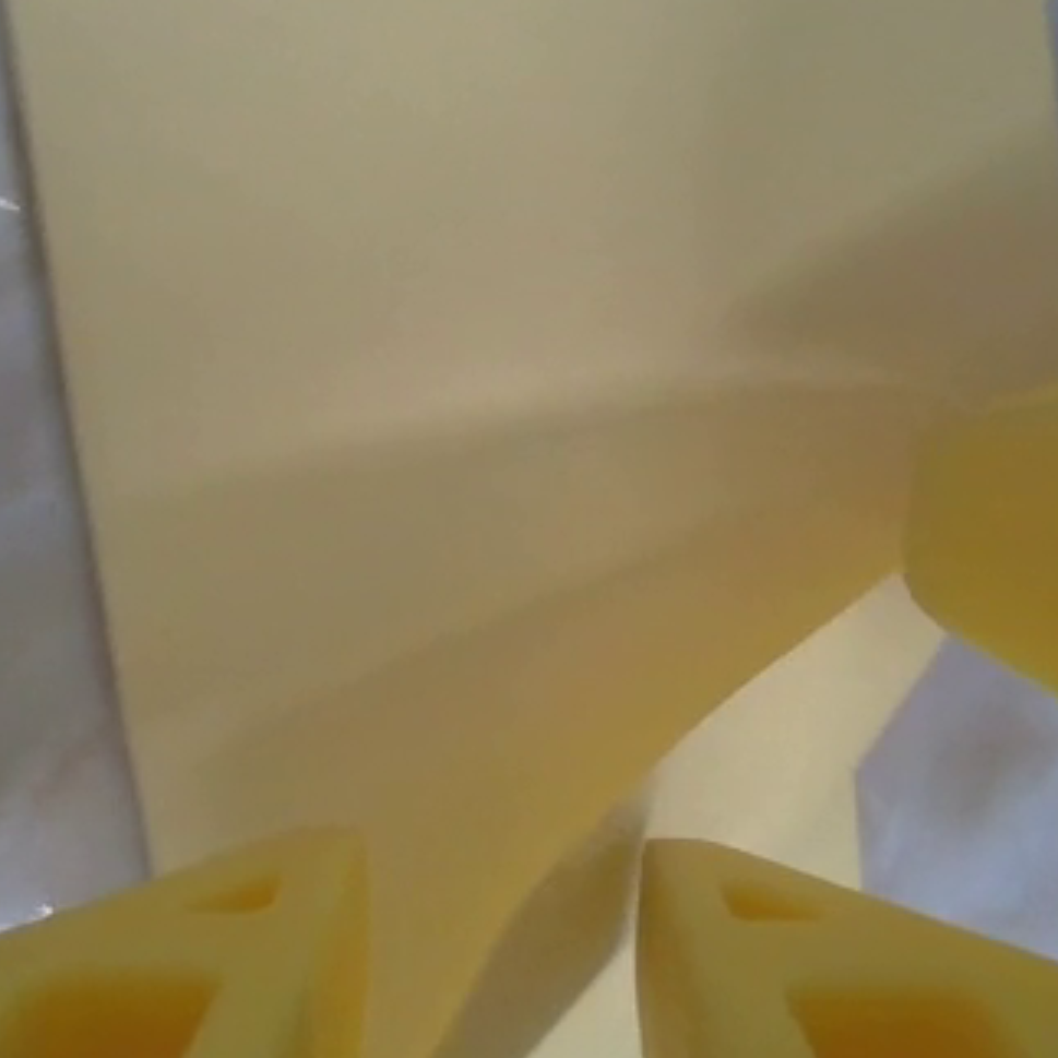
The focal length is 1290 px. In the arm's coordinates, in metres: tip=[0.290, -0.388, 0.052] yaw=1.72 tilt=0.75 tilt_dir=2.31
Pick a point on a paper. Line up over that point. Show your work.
Paper: pixel (529, 21)
Going straight down, the gripper lands at: (276, 769)
Gap right in the image ≈ 0.029 m
Gap up in the image ≈ 0.073 m
Image right, in the arm's axes = (cos(yaw), sin(yaw)) = (cos(1.72), sin(1.72)) = (-0.149, 0.989)
Image up, in the arm's axes = (-sin(yaw), cos(yaw)) = (-0.989, -0.149)
Move = gap right · image right + gap up · image up = 0.029 · (-0.149, 0.989) + 0.073 · (-0.989, -0.149) = (-0.077, 0.018) m
Goal = tip + move = (0.290, -0.388) + (-0.077, 0.018) = (0.213, -0.370) m
Length of the move = √((-0.077)² + 0.018²) = 0.079 m
Lined up to begin with (within 0.02 m)? 0.079 ≥ 0.02, so no
